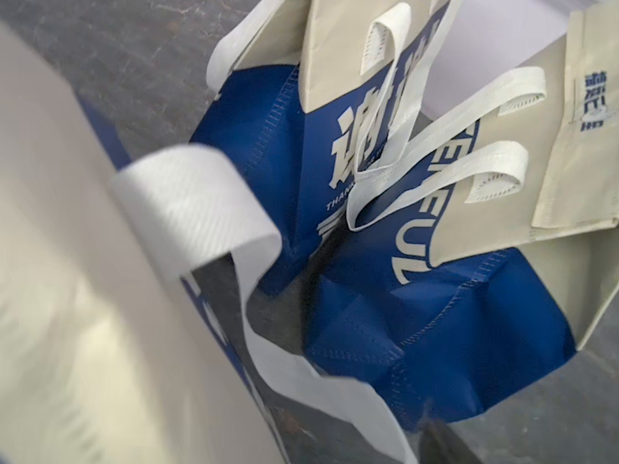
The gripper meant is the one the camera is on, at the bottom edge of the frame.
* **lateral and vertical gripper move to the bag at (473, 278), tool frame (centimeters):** 12.1 to the right / 6.2 down
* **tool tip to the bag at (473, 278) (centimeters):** 20.1
